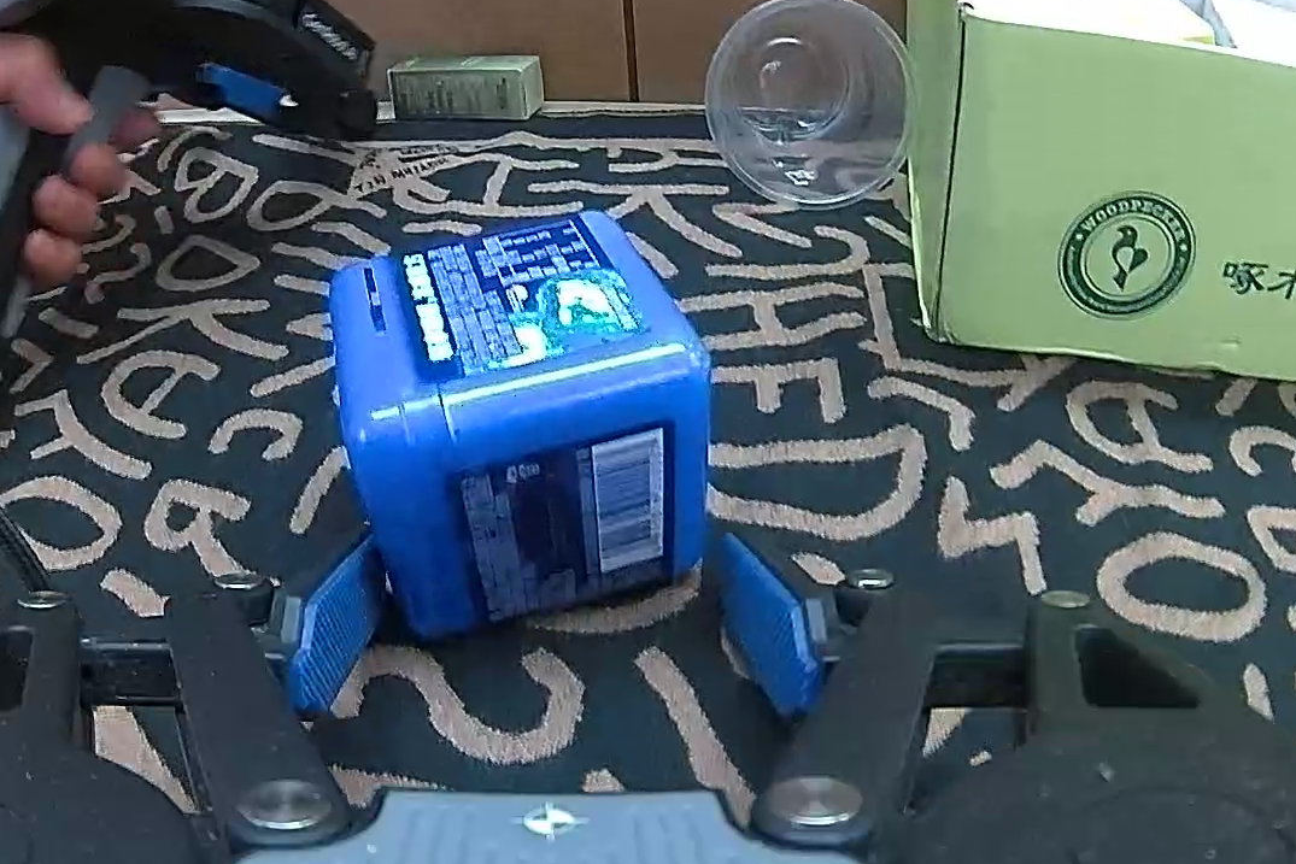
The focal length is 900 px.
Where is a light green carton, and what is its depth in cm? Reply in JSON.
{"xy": [1200, 222], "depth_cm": 17.0}
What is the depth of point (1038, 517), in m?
0.17
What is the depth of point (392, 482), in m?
0.12
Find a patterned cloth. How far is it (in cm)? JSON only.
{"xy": [1103, 511], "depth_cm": 16.4}
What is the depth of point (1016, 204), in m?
0.19
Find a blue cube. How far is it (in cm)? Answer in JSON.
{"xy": [525, 439], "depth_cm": 11.5}
